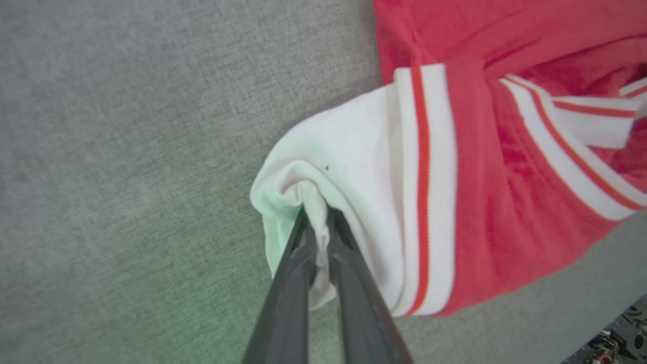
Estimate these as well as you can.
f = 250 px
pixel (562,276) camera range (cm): 13.6
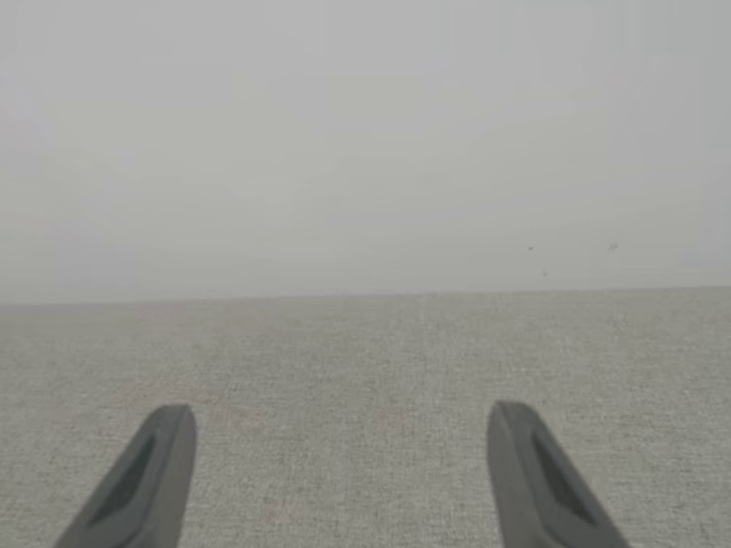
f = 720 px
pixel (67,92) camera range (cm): 54.8
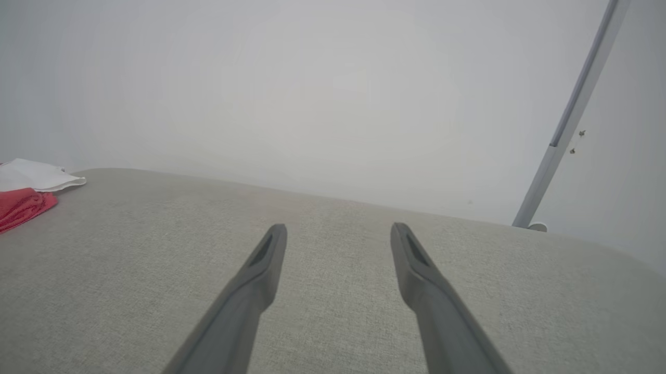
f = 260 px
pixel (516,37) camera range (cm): 41.9
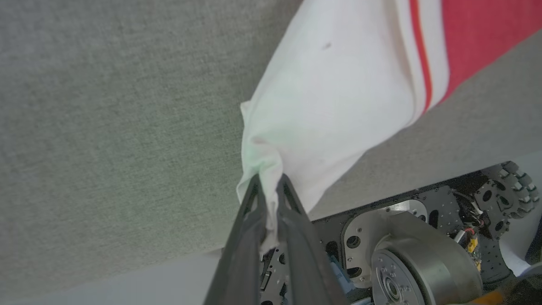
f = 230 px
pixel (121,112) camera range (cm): 11.5
